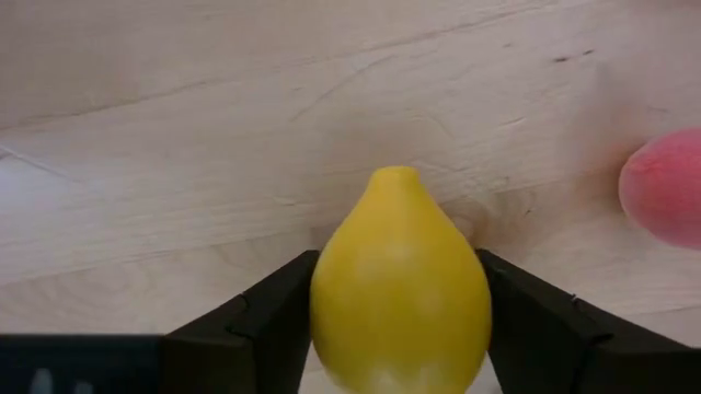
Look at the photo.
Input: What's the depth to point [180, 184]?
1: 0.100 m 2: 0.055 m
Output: 1
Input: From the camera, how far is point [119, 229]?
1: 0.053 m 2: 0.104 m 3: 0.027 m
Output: 2
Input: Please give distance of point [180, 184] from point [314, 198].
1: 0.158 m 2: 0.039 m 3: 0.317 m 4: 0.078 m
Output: 2
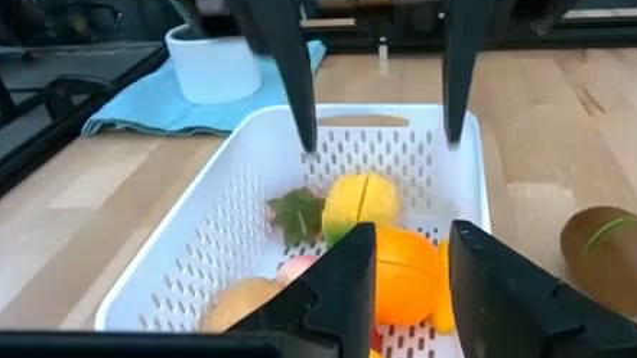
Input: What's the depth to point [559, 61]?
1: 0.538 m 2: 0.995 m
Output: 1
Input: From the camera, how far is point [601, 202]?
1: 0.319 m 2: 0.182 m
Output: 1
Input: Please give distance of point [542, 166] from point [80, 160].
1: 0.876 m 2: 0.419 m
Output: 2
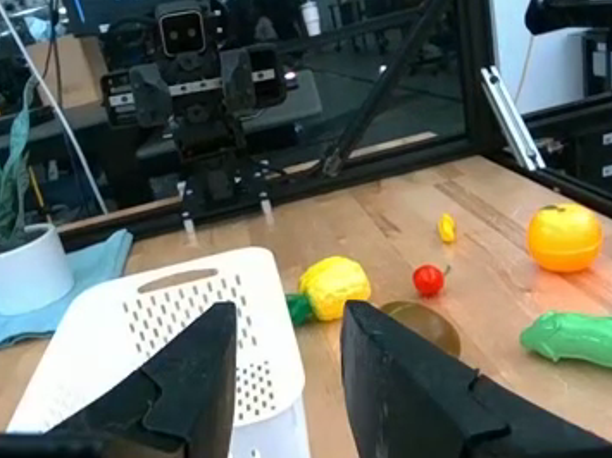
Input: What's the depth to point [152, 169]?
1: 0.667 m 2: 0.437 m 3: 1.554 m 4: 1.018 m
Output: 4
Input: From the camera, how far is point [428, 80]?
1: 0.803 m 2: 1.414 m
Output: 1
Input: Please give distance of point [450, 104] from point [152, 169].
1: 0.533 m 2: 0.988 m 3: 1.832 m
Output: 1
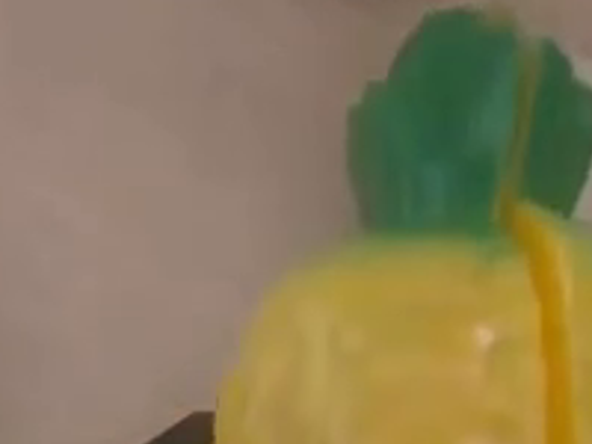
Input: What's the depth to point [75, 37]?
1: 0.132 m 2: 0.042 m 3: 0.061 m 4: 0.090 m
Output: 1
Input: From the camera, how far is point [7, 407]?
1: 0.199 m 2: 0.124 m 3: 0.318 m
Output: 2
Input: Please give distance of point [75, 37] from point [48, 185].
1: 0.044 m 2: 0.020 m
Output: 2
